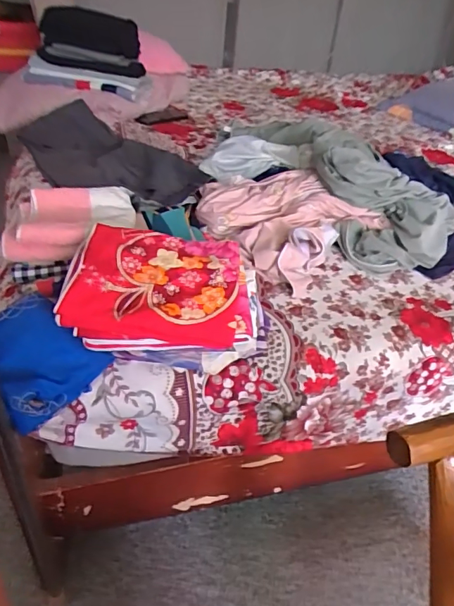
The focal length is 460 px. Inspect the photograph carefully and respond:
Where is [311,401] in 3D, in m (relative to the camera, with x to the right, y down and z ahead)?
(0.124, 0.144, 0.671)

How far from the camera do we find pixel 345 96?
1.718 metres

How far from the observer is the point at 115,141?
1.070 metres

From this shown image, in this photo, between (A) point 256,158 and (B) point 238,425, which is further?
(A) point 256,158

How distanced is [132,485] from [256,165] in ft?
2.243

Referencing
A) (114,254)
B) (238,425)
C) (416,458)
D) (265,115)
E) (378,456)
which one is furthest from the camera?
(265,115)

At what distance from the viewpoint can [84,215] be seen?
69.5cm

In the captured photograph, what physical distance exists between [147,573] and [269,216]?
69.7 centimetres

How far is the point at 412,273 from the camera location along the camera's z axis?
0.839 m

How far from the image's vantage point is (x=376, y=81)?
6.026ft

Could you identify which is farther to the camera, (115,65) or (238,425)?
(115,65)

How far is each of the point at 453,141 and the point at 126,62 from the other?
1008mm

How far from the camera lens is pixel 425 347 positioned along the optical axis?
69.9cm

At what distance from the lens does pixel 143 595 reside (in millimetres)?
816

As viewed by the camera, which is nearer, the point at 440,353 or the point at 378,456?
the point at 440,353

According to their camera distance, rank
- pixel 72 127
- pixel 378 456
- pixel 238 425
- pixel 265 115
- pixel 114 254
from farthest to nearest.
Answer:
pixel 265 115
pixel 72 127
pixel 378 456
pixel 238 425
pixel 114 254

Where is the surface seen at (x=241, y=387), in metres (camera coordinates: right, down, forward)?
(0.020, 0.116, 0.623)

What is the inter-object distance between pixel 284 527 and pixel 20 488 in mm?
559

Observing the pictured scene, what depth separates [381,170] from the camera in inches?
33.56

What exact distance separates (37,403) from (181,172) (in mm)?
579

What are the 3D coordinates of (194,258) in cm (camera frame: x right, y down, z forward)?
(-4.3, -6.0, 61.4)

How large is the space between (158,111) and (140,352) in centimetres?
100.0

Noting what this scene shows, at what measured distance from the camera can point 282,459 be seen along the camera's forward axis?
763mm
